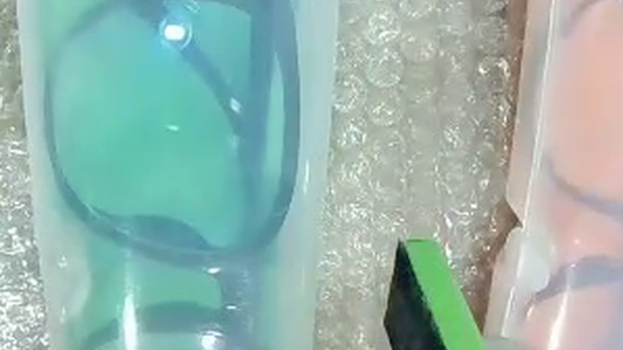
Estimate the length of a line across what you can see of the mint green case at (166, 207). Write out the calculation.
Real span ≈ 6.4 cm
Opposite edges: (34, 207), (321, 207)
Apparent span = 321 − 34 = 287 px
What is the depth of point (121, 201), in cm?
14.5
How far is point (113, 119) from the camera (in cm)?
14.0
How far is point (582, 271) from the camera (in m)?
0.167
